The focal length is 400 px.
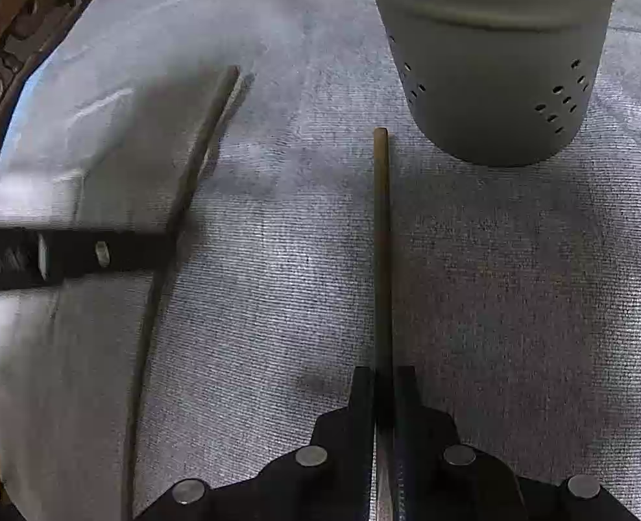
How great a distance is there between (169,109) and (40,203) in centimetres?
14.1

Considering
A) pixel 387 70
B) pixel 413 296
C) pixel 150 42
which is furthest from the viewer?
pixel 150 42

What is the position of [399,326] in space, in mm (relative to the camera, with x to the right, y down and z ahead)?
(26, 22, 130)

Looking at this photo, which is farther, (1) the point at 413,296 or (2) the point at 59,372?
(2) the point at 59,372

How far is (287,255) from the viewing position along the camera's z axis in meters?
0.154

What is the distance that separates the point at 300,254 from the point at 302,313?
0.023 metres

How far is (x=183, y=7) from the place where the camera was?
0.891 ft

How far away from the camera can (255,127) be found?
18.4 centimetres

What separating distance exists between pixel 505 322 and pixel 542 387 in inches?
0.98

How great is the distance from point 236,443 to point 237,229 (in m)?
0.087

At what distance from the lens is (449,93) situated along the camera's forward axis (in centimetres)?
10.9

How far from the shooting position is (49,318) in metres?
0.209

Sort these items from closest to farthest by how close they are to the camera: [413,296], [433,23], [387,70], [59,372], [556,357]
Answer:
1. [433,23]
2. [556,357]
3. [413,296]
4. [387,70]
5. [59,372]

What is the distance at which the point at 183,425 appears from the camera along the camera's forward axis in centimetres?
15.1

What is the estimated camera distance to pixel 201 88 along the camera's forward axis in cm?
21.4

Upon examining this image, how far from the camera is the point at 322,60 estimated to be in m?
0.184

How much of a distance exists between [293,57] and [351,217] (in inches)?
4.14

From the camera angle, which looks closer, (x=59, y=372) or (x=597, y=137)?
(x=597, y=137)

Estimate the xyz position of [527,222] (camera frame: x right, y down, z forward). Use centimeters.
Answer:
(7.0, -1.4, 12.4)

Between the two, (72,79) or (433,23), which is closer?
(433,23)

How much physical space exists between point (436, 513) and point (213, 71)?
23.9 cm

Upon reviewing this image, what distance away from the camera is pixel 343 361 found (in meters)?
0.134

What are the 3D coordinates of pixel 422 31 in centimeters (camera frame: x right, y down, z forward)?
(2.5, -6.0, 9.0)
